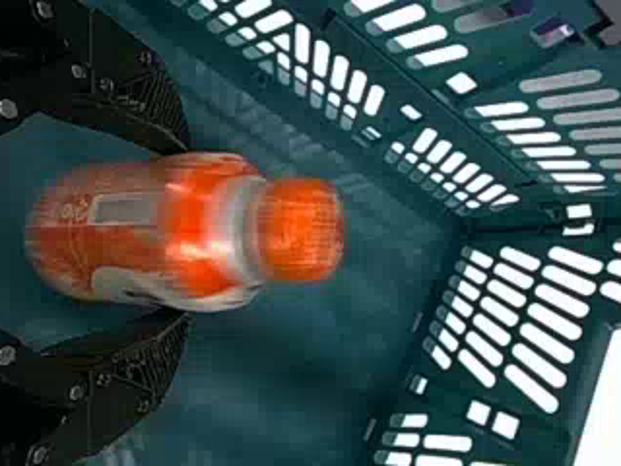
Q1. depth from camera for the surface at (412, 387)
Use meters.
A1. 0.31 m

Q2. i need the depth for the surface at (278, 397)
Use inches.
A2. 12 in

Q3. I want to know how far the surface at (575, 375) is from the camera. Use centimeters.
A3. 21 cm

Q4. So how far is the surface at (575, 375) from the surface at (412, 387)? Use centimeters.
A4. 13 cm

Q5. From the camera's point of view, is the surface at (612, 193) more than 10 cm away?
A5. yes

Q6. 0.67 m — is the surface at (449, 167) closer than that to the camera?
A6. yes

